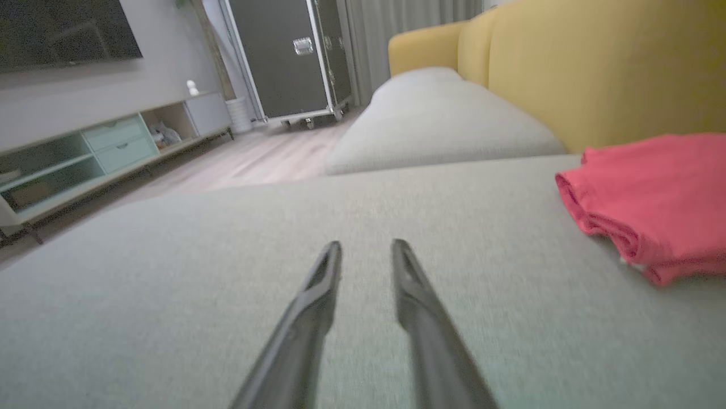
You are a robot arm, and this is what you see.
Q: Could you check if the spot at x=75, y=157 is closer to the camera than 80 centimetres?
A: no
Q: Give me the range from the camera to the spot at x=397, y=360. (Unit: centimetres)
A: about 17.5 centimetres
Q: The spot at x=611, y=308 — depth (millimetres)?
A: about 177 millimetres
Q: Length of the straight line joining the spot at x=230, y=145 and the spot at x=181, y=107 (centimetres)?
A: about 51.2 centimetres
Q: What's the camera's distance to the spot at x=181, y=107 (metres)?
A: about 2.390 metres
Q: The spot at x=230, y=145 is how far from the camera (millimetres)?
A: about 2772 millimetres
